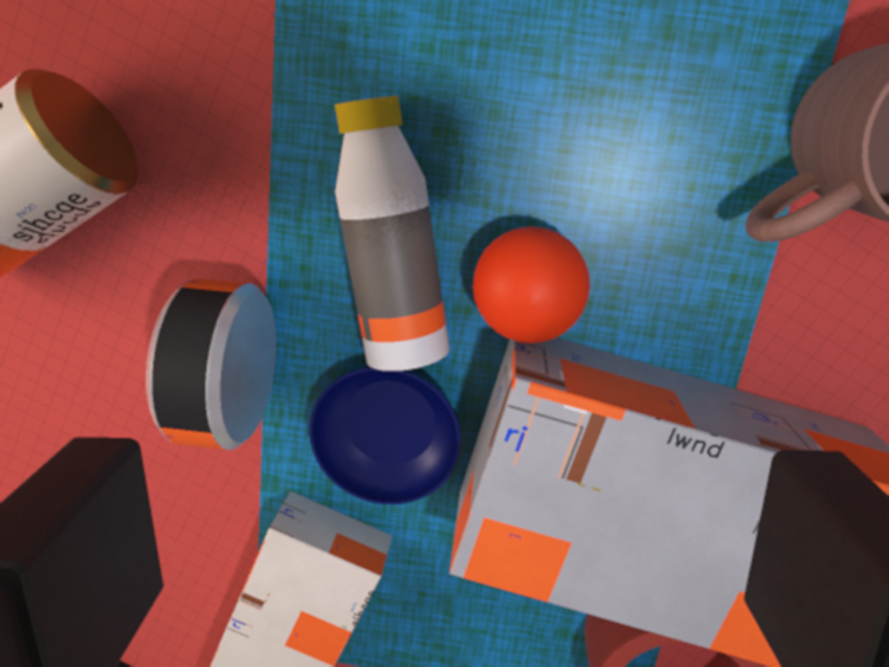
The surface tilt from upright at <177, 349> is 61°.
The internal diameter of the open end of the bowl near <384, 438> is 8.1 centimetres.
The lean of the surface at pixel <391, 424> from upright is 90°.
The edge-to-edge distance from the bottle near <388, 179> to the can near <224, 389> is 4.8 centimetres.
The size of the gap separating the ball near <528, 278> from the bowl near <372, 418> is 4.8 centimetres.
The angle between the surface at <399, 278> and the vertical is 74°.
